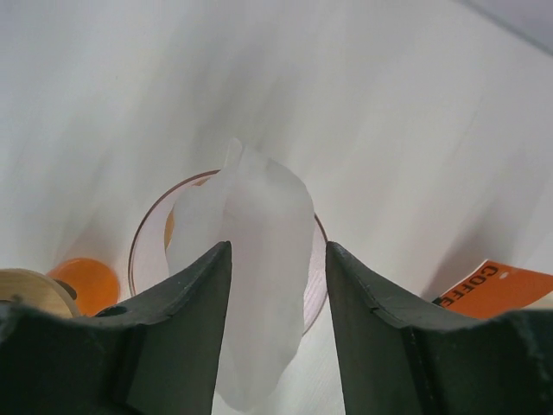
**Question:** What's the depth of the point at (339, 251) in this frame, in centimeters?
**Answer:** Estimated at 13 centimeters.

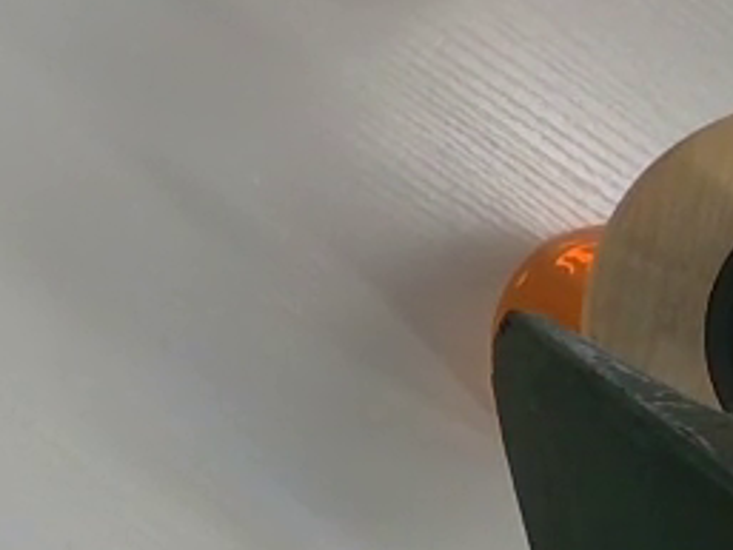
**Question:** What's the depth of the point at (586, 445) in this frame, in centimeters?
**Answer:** Estimated at 12 centimeters.

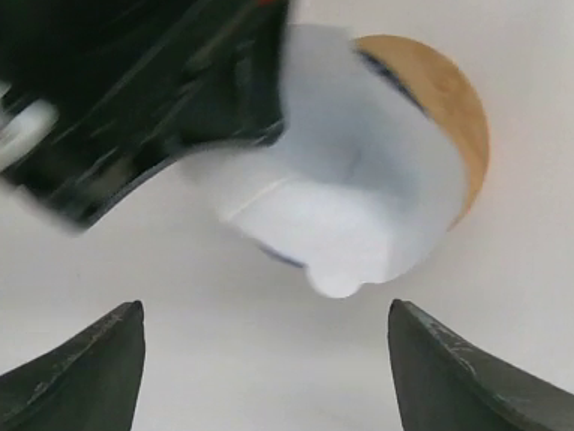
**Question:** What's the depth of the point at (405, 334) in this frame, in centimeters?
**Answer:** Estimated at 13 centimeters.

